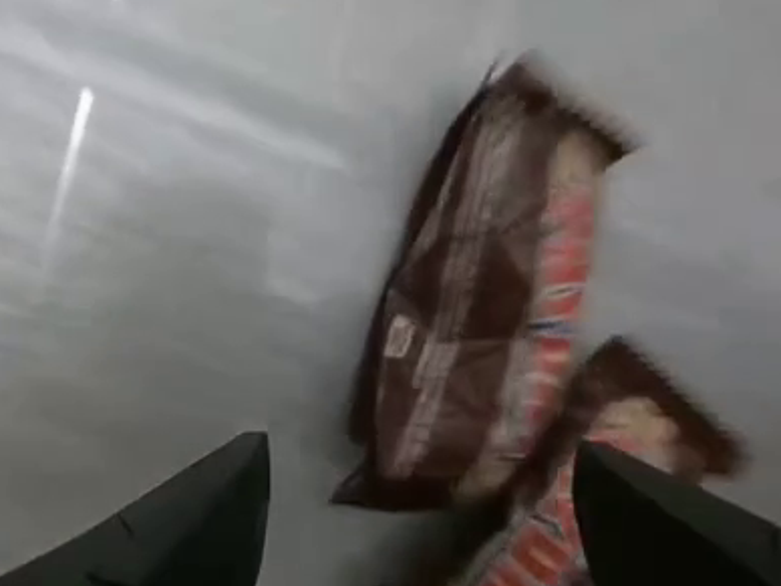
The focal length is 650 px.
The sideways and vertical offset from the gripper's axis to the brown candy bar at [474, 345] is 1 cm to the right and 1 cm up.
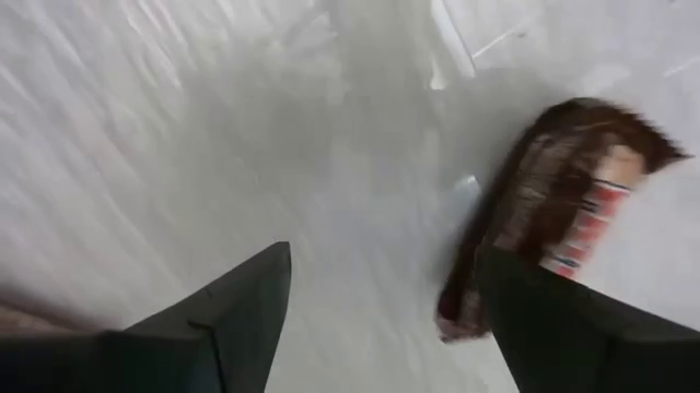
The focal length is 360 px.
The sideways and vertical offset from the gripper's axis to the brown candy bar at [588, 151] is 6 cm to the right and 3 cm up.
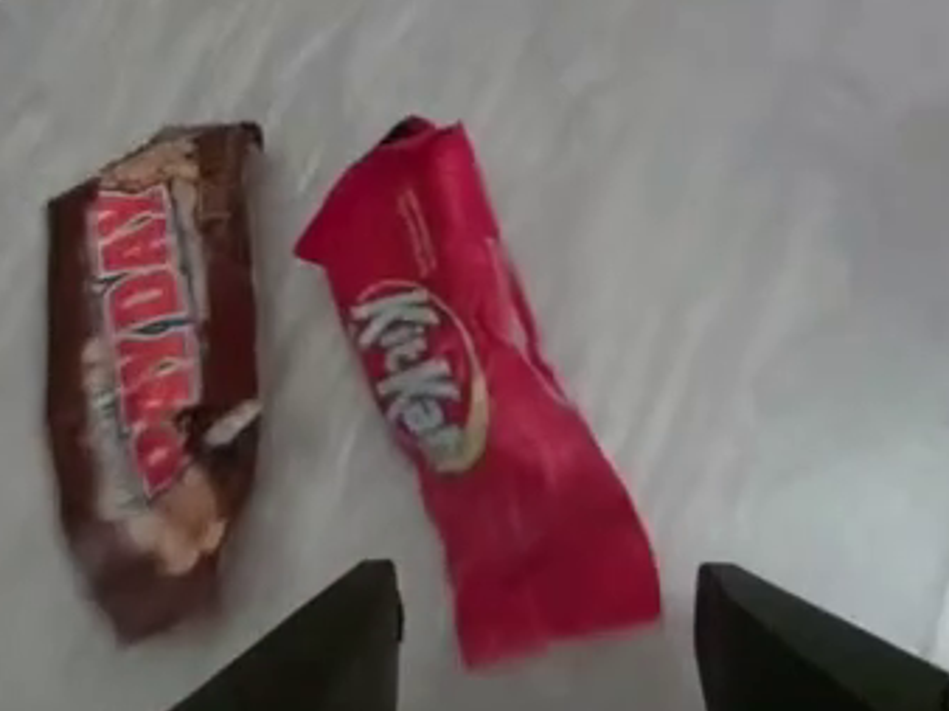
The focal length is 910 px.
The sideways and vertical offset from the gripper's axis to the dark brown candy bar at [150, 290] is 6 cm to the left and 3 cm up.
